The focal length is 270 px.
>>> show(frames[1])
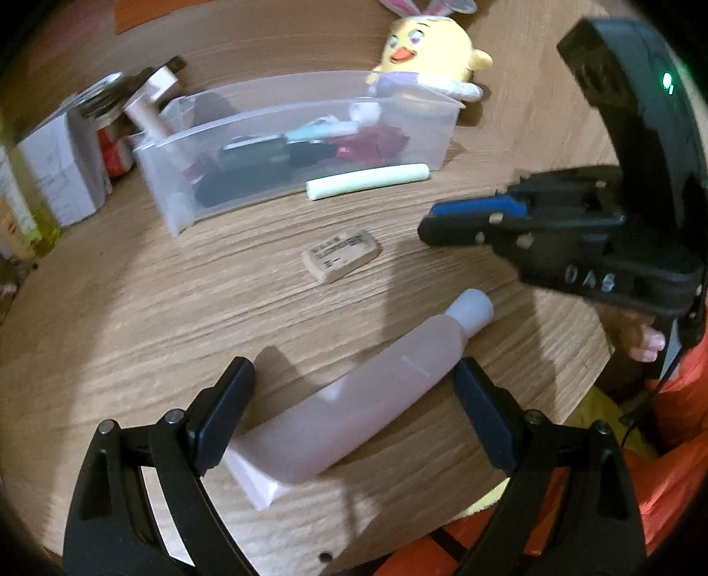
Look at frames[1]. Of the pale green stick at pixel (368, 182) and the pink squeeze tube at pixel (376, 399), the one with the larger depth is the pale green stick.
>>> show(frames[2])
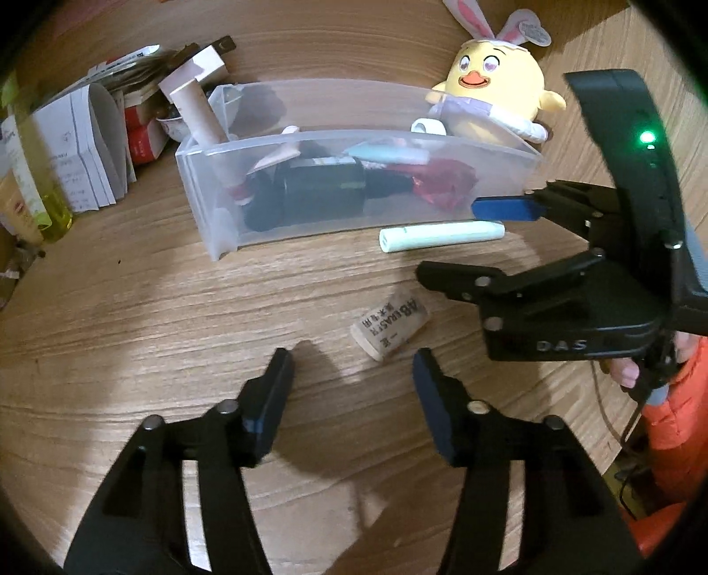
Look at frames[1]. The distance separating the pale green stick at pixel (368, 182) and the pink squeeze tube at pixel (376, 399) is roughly 16.5 cm.
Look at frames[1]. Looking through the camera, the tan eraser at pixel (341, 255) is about 15.4 cm away.
